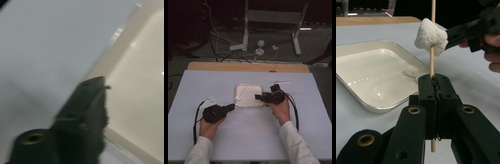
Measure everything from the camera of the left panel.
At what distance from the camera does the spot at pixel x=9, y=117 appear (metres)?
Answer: I'd say 0.30 m.
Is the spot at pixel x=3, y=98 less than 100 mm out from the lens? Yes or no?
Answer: No.
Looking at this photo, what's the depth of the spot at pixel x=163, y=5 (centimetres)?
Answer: That's 23 cm.
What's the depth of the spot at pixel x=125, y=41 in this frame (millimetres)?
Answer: It's about 231 mm away.
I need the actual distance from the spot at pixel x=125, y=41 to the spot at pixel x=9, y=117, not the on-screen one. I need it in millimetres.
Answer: Somewhere around 159 mm.
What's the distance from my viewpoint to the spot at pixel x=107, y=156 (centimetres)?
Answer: Around 19 cm.
